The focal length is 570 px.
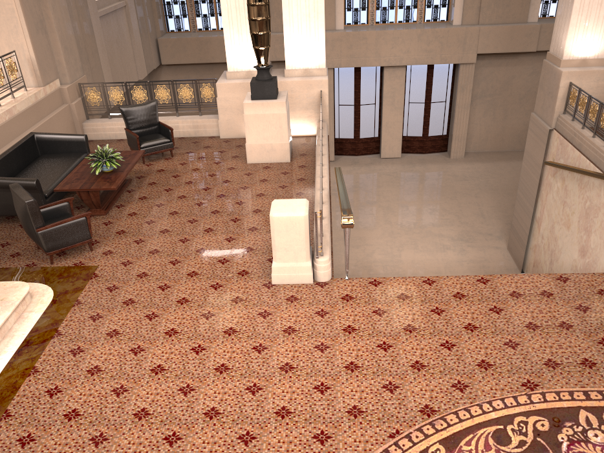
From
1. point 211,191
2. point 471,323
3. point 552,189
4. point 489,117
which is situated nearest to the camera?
point 471,323

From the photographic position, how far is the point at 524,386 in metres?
4.51

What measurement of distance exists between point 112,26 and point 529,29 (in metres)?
10.7

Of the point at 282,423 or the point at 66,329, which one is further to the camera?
the point at 66,329

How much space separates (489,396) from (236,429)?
2.03 m

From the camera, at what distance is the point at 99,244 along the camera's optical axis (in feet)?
23.3

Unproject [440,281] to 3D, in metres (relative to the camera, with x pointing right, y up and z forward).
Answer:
(1.47, -0.58, 6.00)

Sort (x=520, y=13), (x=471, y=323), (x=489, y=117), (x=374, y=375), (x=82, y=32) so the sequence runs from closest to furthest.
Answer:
(x=374, y=375) < (x=471, y=323) < (x=82, y=32) < (x=520, y=13) < (x=489, y=117)

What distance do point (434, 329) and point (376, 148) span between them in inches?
528

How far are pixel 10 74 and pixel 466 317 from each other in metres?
7.92

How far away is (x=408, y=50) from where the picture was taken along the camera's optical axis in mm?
16363

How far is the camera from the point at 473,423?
4.19 m

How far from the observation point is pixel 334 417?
4291 millimetres

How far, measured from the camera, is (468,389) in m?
4.51

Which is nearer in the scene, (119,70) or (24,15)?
(24,15)

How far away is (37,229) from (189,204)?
7.11ft

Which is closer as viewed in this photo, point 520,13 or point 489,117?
point 520,13

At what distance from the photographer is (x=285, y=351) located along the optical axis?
5059mm

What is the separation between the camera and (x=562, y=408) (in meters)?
4.29

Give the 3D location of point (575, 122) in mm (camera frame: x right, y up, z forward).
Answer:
(4578, 1716, 9775)

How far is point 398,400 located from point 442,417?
36 cm

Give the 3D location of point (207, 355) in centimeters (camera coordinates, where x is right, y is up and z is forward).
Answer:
(-85, -116, 505)

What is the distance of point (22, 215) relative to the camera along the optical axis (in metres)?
6.41
